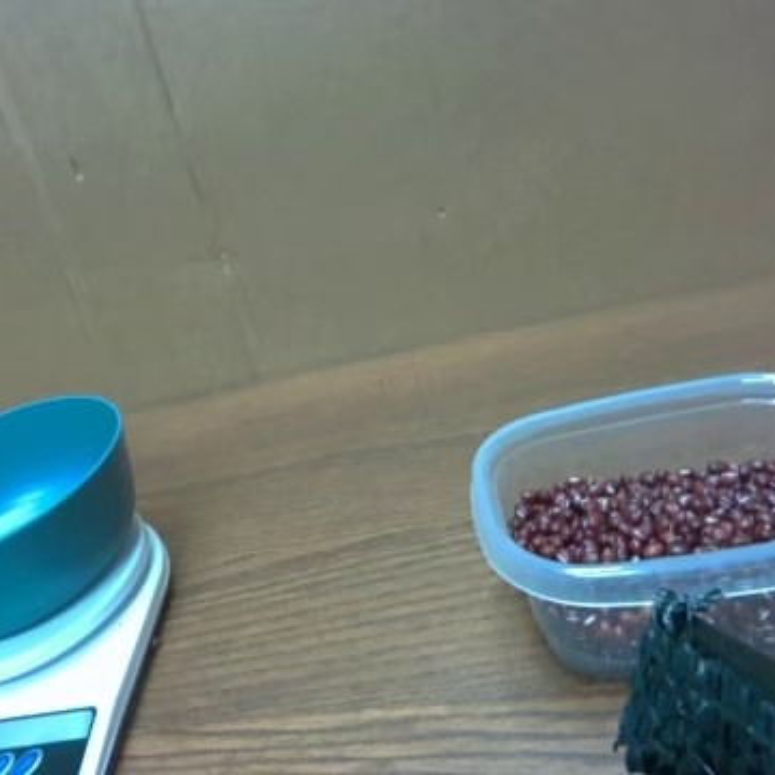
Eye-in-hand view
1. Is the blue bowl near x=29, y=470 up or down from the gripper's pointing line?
down
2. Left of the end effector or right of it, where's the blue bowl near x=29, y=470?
left
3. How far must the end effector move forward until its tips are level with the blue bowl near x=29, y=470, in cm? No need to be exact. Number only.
32
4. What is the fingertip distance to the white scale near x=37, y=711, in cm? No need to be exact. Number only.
29
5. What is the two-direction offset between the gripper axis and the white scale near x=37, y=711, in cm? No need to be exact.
13 left / 20 down
